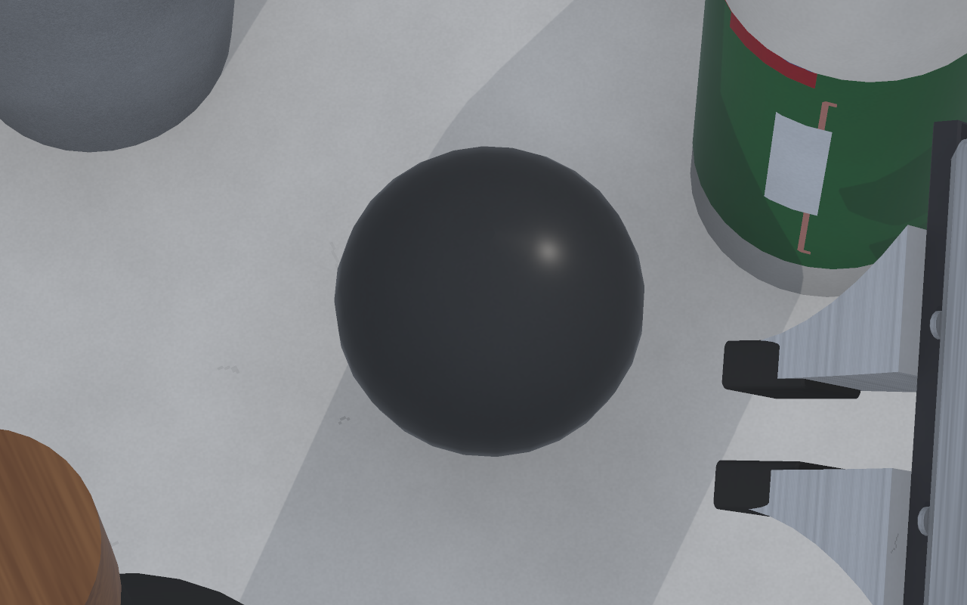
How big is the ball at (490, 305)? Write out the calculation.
Actual size ≈ 6.5 cm
Opposite edges: (467, 148), (513, 454)
Apparent size = √((513 - 467)² + (454 - 148)²) = 309 px
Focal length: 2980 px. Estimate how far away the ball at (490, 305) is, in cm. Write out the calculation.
Distance from the camera = focal length × actual size / apparent size = 2980 × 6.5 / 309 = 62.7 cm
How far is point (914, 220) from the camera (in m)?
0.652
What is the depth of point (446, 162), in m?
0.629
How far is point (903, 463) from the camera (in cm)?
66.1
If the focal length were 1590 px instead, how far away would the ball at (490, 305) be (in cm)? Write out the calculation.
Distance from the camera = focal length × actual size / apparent size = 1590 × 6.5 / 309 = 33.4 cm
